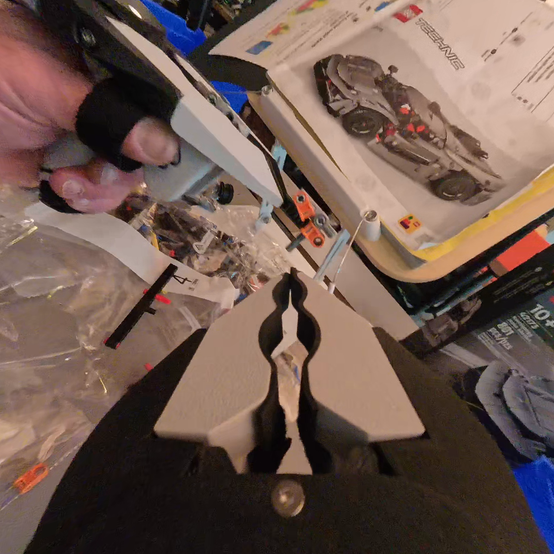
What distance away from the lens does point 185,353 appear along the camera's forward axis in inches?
3.30

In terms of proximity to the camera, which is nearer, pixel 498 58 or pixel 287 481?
pixel 287 481

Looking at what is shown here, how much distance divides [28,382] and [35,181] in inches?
5.26

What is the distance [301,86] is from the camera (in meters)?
0.323

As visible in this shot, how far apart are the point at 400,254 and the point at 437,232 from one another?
0.116 ft

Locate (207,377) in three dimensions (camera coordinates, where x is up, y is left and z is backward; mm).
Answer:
(-27, 19, -75)

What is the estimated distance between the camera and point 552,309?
12.07 inches

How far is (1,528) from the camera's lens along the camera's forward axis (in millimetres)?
151

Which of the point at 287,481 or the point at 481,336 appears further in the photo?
the point at 481,336

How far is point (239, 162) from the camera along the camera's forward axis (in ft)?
0.489

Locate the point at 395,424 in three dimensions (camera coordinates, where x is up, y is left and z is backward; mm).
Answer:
(-34, -28, -62)

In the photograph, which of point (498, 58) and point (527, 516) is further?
point (498, 58)

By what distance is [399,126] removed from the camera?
29.5 centimetres

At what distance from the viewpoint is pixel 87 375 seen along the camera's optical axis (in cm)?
21.9

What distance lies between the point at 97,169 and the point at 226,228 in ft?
0.833

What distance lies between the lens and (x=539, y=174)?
0.234m

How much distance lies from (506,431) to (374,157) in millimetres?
395

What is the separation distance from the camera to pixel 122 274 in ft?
0.887

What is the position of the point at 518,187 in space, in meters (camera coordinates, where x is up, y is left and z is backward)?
(0.076, -0.209, -0.242)

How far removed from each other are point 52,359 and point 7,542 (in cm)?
10.7

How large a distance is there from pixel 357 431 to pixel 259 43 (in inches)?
19.01
